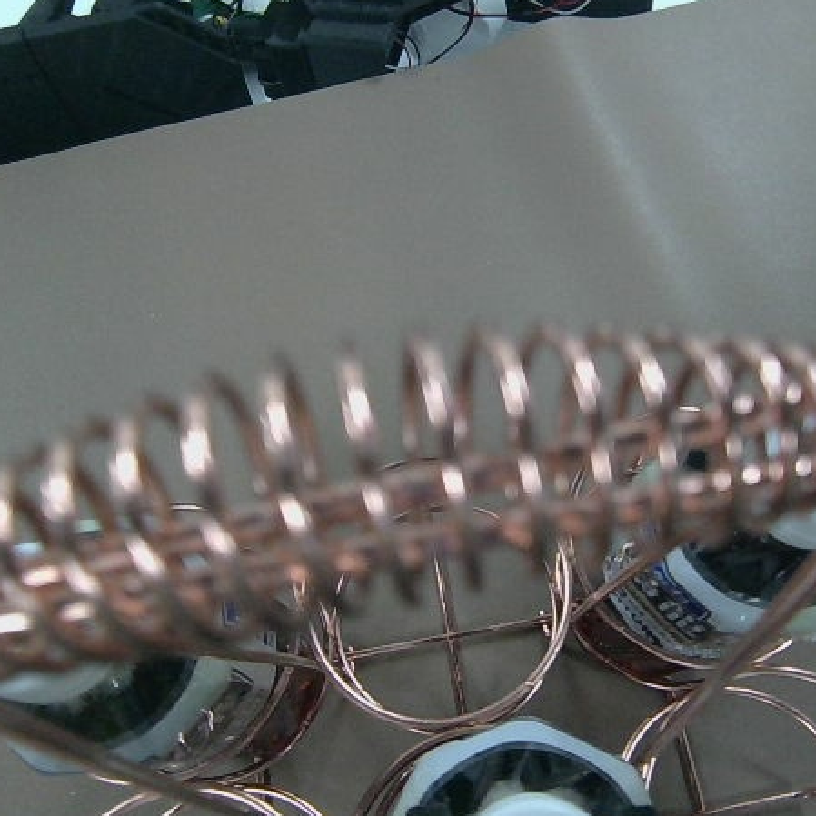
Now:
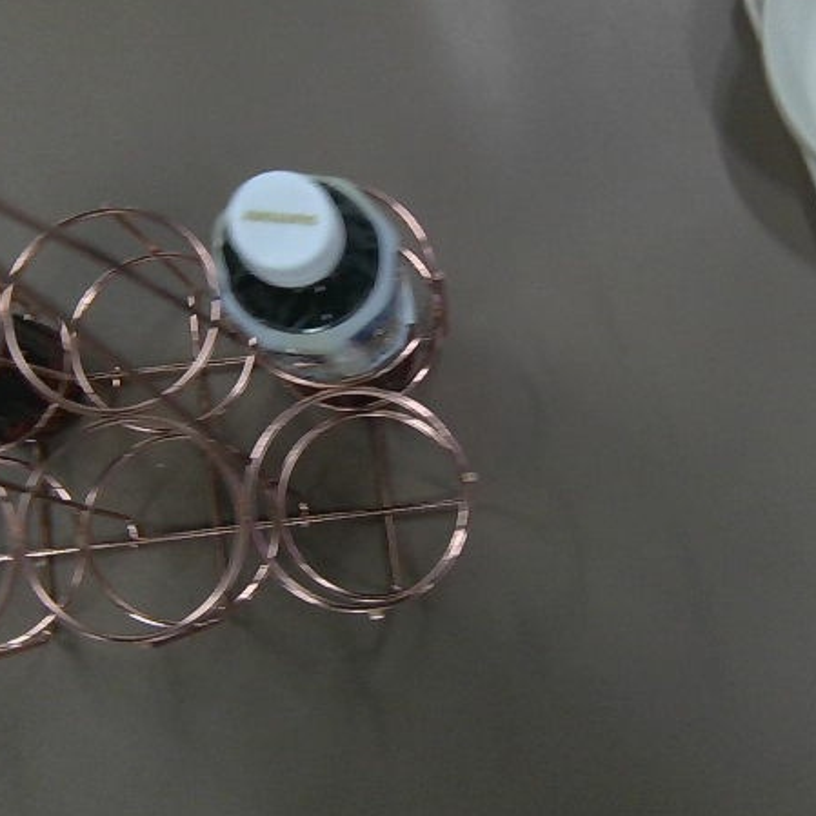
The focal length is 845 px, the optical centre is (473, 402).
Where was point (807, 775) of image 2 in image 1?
out of view
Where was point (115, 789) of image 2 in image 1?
out of view
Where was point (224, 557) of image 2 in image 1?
out of view
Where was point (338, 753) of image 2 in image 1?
out of view
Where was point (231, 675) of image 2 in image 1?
out of view
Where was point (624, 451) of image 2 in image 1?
out of view
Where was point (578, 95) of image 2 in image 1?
out of view
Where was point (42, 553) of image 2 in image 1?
out of view
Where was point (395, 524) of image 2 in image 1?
out of view
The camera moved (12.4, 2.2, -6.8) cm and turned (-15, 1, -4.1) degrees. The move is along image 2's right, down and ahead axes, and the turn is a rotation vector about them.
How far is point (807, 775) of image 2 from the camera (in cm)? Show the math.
Match in image 1: out of view, so can't triangulate
Depth by eye ≈ 42.3 cm
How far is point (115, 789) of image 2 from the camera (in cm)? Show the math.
Match in image 1: out of view, so can't triangulate
Depth by eye ≈ 41.4 cm
